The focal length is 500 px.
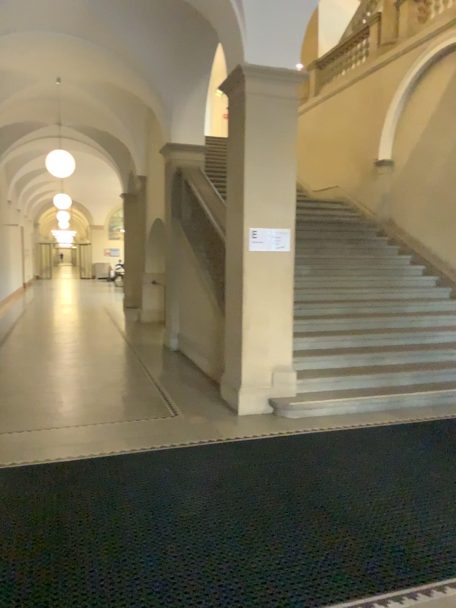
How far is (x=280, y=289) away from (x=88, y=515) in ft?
8.96

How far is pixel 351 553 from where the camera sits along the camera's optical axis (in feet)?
8.68

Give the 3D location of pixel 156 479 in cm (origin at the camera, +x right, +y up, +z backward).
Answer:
(-48, -126, -345)

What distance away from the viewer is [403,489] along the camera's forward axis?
3365 millimetres

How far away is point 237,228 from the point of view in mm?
4875

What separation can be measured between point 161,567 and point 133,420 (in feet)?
7.08

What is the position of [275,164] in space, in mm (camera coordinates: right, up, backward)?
(463, 1275, -4789)

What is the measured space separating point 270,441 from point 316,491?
891 millimetres

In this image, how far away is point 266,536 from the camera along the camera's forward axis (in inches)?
109

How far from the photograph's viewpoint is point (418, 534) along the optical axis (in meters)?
2.83

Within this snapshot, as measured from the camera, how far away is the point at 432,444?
13.8 ft

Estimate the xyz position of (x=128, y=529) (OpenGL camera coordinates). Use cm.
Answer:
(-56, -131, -283)

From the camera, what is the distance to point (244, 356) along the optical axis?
191 inches

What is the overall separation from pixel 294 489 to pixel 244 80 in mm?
3541

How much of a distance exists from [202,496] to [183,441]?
37.7 inches

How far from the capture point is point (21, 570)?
2471mm

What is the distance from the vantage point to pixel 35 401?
485 centimetres
